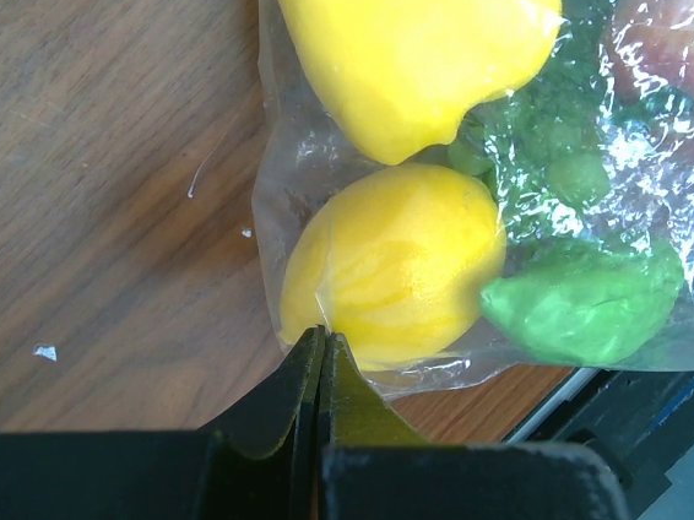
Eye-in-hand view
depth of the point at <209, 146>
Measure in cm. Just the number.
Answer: 17.4
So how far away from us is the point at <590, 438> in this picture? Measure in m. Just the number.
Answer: 0.294
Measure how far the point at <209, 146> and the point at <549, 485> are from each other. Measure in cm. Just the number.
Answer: 16.7
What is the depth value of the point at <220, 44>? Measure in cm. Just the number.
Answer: 16.4
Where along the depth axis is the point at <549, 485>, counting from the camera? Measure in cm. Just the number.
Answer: 3.1
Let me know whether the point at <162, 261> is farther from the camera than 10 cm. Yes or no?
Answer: Yes.
